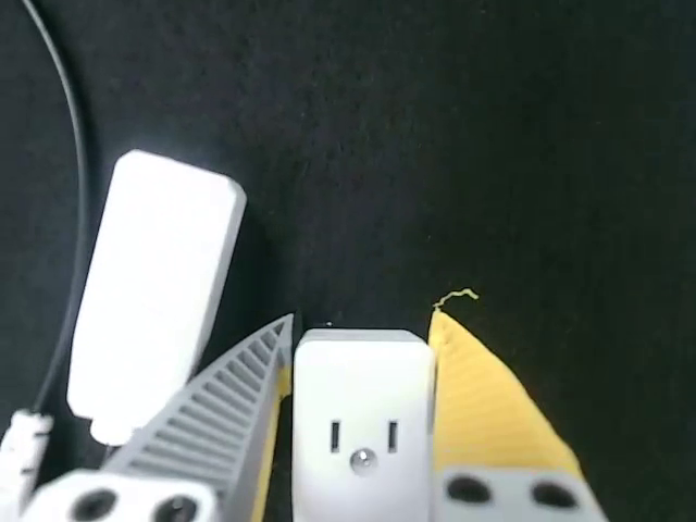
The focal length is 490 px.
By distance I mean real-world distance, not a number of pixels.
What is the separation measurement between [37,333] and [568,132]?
0.382ft

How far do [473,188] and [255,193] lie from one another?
4.7 cm

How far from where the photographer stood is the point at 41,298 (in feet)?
0.311

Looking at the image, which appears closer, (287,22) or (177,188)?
(177,188)

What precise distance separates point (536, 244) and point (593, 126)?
0.029 meters

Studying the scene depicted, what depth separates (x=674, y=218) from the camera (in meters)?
0.114

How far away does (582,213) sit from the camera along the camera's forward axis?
4.37 inches

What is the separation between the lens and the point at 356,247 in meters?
0.102

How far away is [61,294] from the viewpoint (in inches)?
3.79

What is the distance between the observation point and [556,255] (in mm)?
111

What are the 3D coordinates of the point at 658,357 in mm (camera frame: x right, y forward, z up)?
(76, 117, -24)

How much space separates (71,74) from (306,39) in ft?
0.148

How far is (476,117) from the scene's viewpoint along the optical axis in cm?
10.6

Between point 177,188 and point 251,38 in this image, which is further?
point 251,38

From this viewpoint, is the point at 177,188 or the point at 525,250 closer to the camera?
the point at 177,188

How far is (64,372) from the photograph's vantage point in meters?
0.097

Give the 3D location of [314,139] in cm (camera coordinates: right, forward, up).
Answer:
(-0.4, 10.0, 2.3)

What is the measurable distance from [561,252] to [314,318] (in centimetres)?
5.7

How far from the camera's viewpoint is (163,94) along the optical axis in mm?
95

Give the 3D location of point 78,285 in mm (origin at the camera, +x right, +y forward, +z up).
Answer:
(-50, 97, -6)

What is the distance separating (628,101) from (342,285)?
2.98 inches
